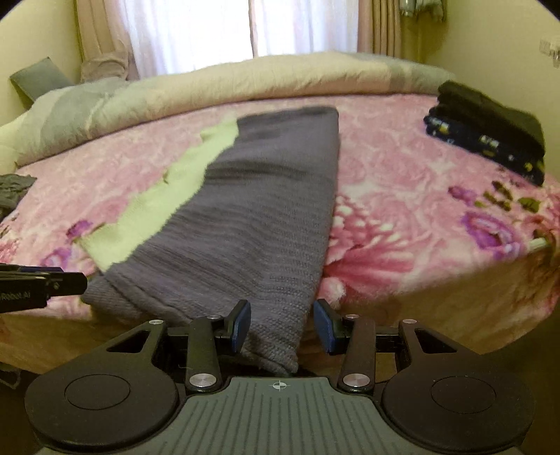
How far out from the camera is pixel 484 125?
0.39 meters

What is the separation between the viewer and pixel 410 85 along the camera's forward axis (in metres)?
0.76

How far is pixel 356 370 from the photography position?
2.46 inches

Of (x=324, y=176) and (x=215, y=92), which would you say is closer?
(x=324, y=176)

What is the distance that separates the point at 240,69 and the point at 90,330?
0.94 m

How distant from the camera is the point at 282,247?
0.813 feet

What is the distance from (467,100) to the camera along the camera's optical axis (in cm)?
39.9

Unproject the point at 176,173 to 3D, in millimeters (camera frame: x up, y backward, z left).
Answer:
(111, -380, 158)

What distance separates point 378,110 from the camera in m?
0.64

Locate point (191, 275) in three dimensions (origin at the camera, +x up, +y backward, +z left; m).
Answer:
(-0.027, -0.217, 0.074)

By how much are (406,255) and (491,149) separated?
415 millimetres

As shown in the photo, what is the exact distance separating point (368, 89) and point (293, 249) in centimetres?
82.2

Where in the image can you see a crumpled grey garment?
[14,188]

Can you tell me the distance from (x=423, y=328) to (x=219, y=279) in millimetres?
167

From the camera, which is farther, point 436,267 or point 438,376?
point 436,267

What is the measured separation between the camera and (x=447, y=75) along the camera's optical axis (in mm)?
755

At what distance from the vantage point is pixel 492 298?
0.895ft

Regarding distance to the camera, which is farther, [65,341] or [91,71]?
[91,71]
